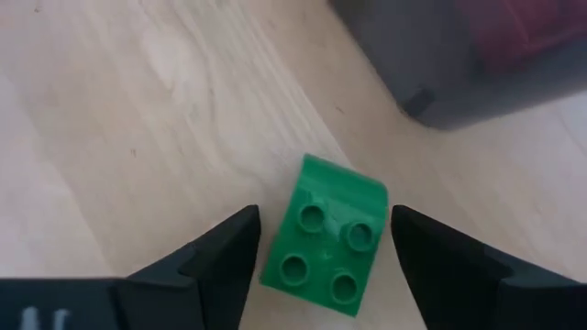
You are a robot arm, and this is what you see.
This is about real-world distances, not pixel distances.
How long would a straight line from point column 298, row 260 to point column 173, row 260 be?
34mm.

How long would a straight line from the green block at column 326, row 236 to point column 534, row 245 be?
88mm.

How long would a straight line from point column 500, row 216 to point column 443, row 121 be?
43mm.

